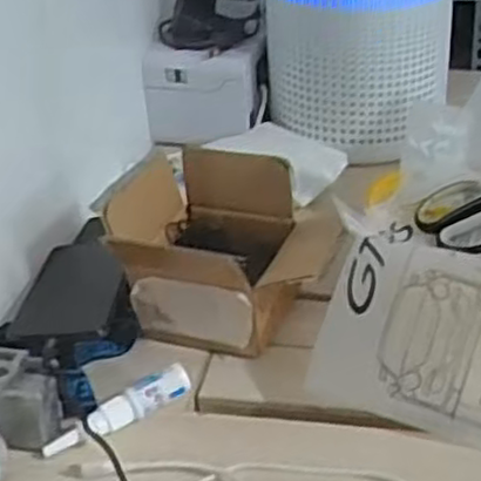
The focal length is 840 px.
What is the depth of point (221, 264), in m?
0.589
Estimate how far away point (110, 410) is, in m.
0.549
